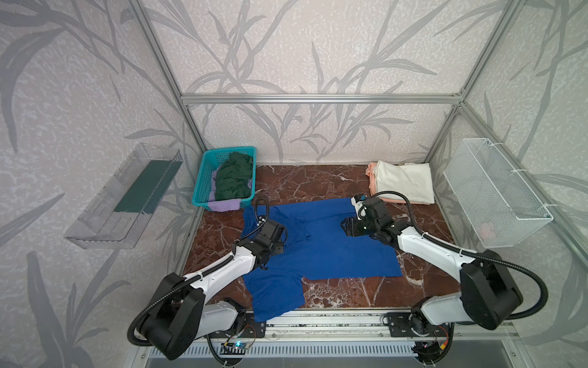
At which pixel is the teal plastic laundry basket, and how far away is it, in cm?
(210, 159), 117.7 cm
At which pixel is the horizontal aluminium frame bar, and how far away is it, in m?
(437, 98), 0.966 m
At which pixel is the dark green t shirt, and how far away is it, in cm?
(233, 177), 108.7 cm
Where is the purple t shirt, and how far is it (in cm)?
(221, 205), 94.5 cm
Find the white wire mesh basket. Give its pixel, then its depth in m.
(497, 213), 0.789 m
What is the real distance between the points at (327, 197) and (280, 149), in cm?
36.8
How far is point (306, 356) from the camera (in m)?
0.70
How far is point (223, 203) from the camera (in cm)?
97.1
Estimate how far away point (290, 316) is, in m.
0.78
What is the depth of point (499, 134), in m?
0.81
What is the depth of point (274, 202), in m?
1.08
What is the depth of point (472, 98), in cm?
94.6
